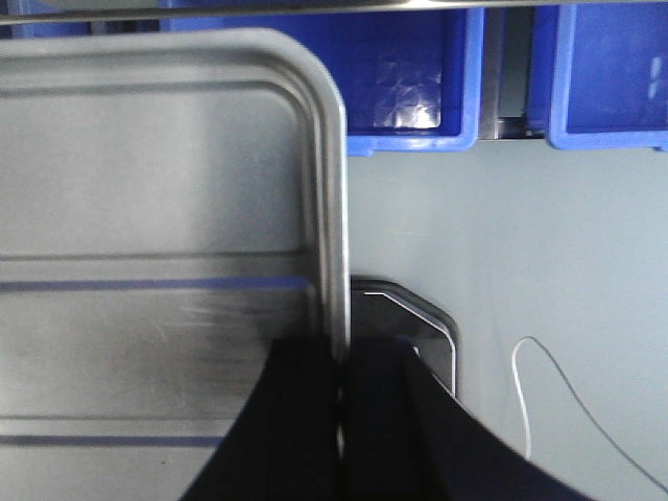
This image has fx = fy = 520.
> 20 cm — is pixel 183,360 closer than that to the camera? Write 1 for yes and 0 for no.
1
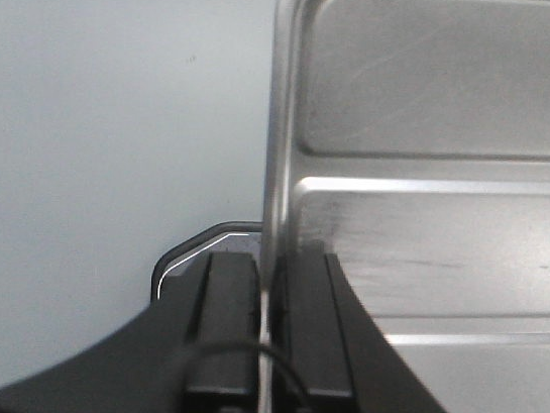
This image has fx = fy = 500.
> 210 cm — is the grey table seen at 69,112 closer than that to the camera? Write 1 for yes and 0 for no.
1
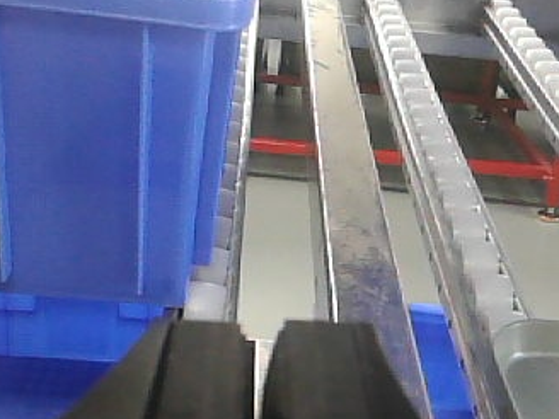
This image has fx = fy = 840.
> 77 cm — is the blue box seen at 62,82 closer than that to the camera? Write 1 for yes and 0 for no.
1
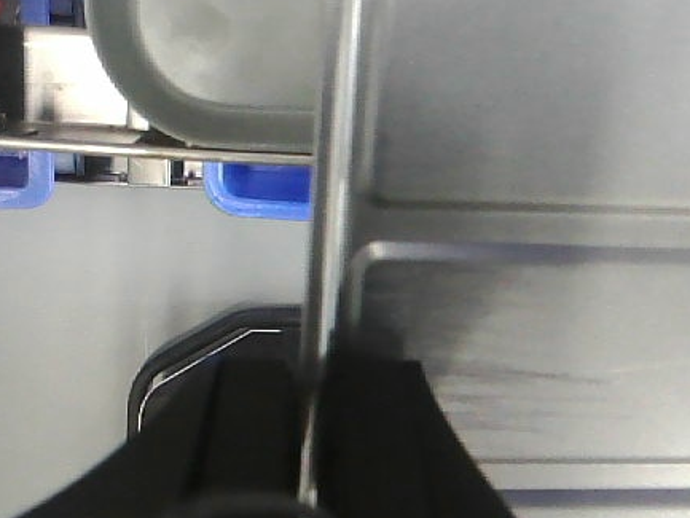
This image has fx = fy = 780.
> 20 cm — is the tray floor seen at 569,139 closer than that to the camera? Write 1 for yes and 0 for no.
1
